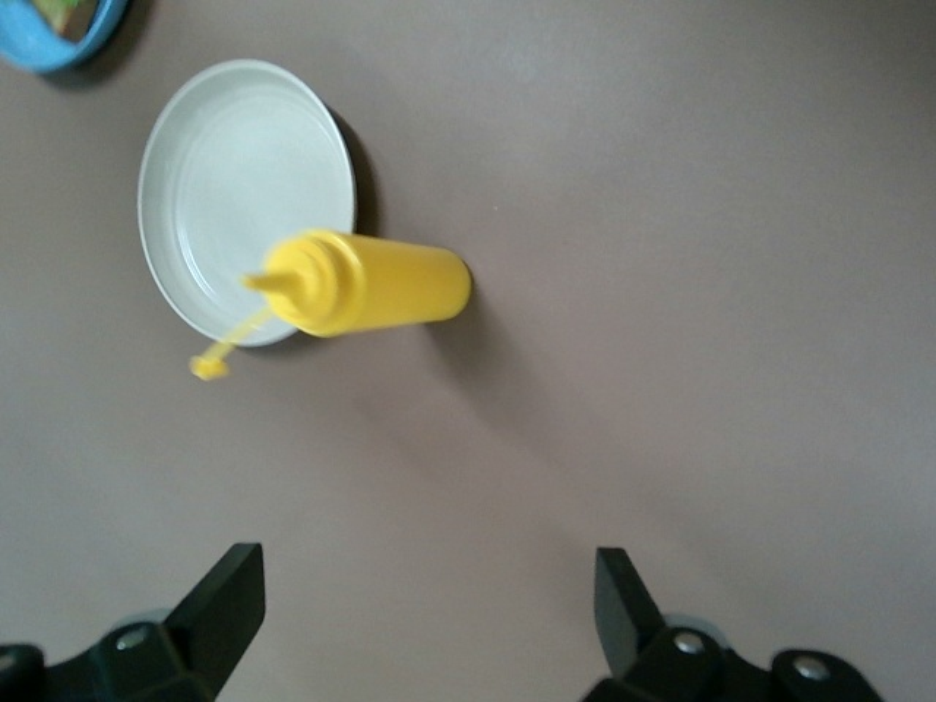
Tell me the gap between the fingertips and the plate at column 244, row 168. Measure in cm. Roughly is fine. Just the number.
36
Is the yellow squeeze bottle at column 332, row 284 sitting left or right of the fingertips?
left
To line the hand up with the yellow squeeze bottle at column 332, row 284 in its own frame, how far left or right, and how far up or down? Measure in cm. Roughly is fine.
left: 5 and up: 8
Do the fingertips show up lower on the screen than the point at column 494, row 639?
no
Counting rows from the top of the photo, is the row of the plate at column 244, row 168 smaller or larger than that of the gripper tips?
smaller
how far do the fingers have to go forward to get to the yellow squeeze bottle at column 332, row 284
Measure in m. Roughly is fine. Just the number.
0.08
